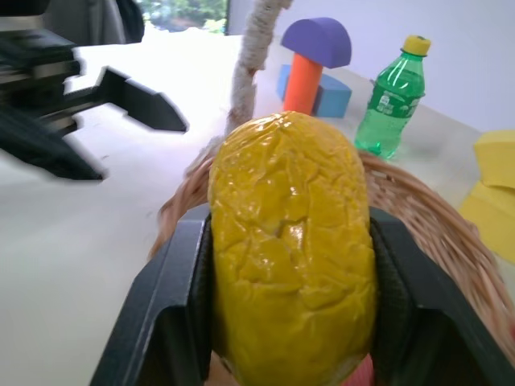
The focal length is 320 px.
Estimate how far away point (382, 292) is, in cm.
6.7
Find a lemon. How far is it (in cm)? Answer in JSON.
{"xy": [295, 283], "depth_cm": 6.1}
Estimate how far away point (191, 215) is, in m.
0.08
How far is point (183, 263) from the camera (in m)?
0.06
